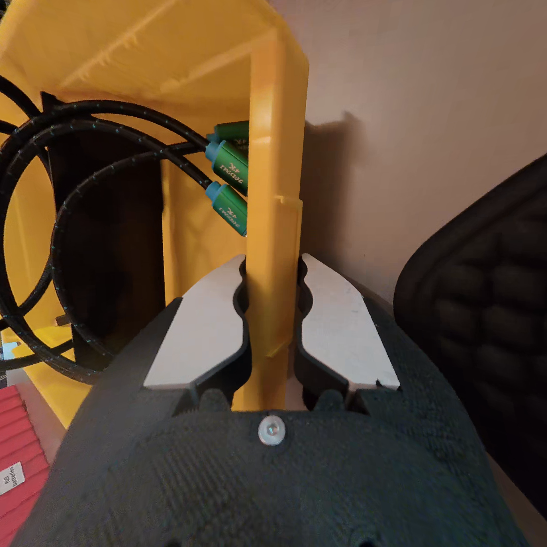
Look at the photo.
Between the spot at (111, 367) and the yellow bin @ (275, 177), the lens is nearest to the spot at (111, 367).
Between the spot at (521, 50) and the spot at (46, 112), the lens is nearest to the spot at (521, 50).
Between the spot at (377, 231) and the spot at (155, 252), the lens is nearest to the spot at (377, 231).
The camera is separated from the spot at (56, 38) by 10.2 cm.
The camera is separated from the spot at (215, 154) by 12.6 cm.
